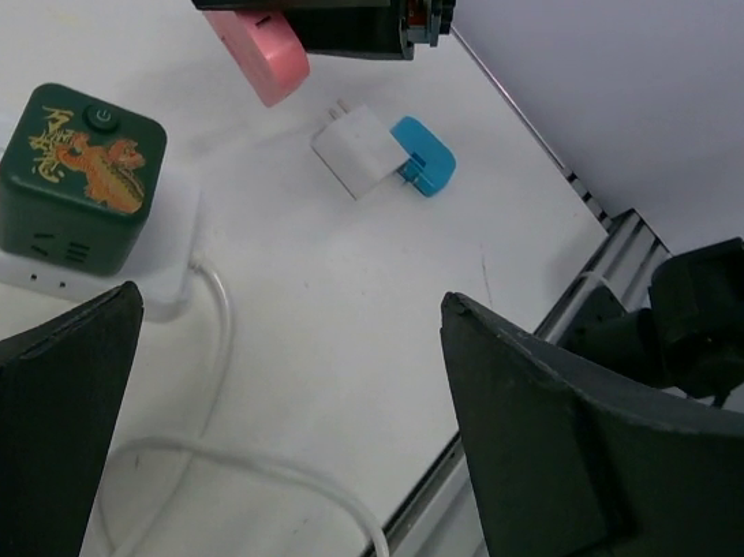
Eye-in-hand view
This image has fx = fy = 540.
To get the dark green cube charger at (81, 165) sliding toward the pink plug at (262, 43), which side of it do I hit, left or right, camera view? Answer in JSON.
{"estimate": "left"}

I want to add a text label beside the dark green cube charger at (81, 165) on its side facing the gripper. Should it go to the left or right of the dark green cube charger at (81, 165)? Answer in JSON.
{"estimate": "right"}

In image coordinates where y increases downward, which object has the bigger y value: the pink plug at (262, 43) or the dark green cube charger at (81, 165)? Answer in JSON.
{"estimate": "the dark green cube charger"}

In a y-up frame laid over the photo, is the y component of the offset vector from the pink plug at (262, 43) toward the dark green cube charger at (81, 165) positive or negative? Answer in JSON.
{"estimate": "negative"}

